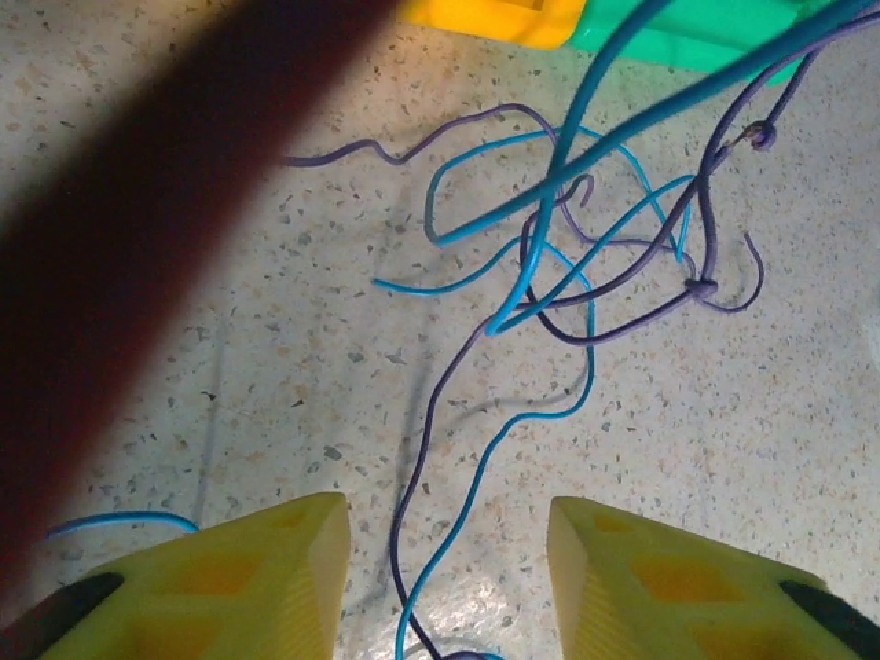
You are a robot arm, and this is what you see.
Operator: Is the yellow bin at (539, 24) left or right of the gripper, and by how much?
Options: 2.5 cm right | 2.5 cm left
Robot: 2.5 cm right
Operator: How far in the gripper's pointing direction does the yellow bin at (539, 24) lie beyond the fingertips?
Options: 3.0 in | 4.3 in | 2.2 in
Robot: 4.3 in
